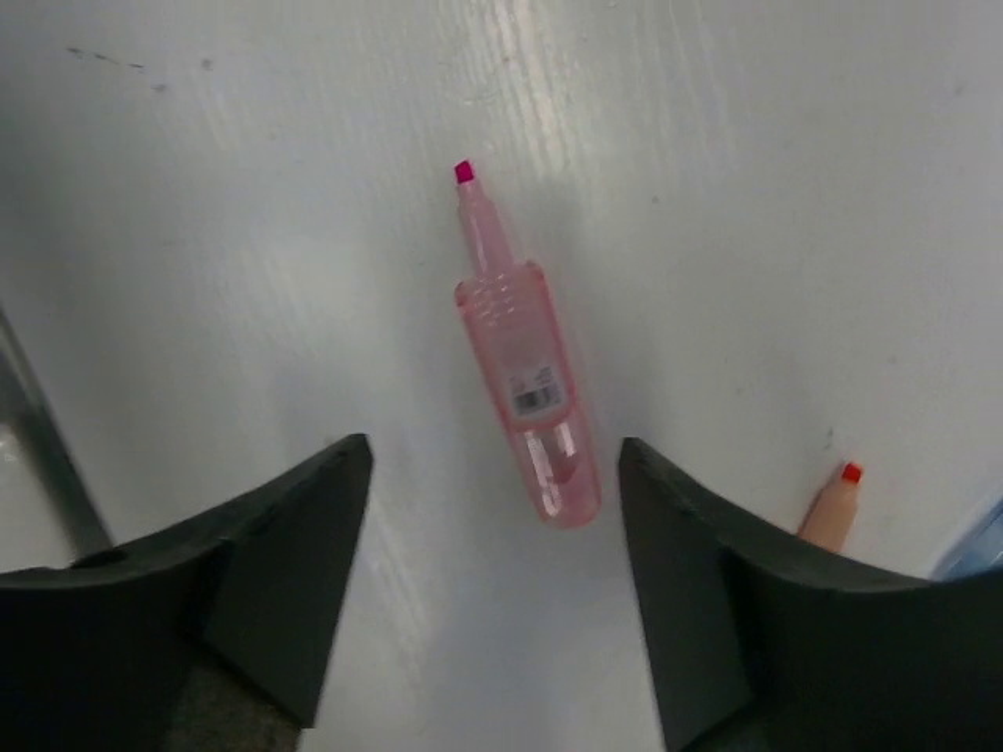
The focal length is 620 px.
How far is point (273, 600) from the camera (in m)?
0.093
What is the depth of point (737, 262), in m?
0.182
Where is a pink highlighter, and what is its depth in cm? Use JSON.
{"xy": [506, 306], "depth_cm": 17.9}
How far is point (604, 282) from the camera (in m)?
0.183
